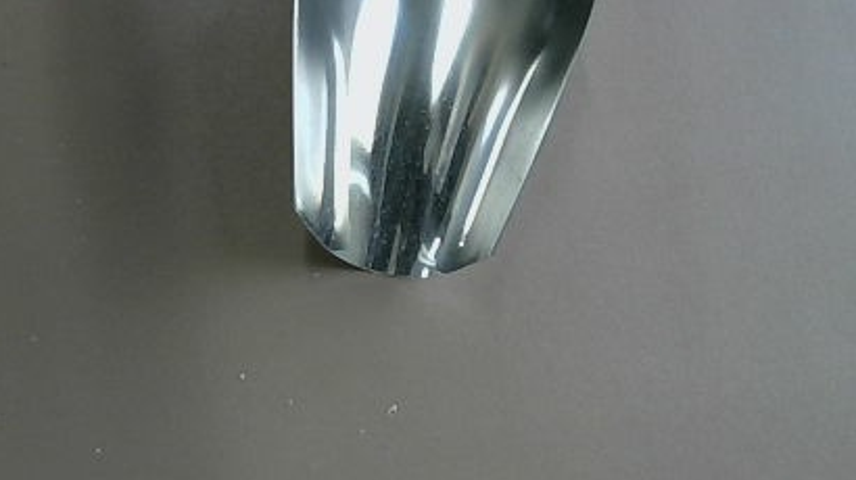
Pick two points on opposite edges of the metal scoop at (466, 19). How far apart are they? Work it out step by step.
Real size ≈ 9.6 cm
Opposite edges: (293, 19), (589, 19)
Size in the image = 589 − 293 = 296 px
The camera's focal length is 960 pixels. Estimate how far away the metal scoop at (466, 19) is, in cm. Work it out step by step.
Depth = focal length × real size / size in the image = 960 × 9.6 / 296 = 31.1 cm
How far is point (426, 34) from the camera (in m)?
0.324
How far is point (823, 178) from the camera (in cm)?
35.2
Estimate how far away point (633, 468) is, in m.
0.338
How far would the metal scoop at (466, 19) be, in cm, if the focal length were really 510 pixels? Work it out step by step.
Depth = focal length × real size / size in the image = 510 × 9.6 / 296 = 16.5 cm
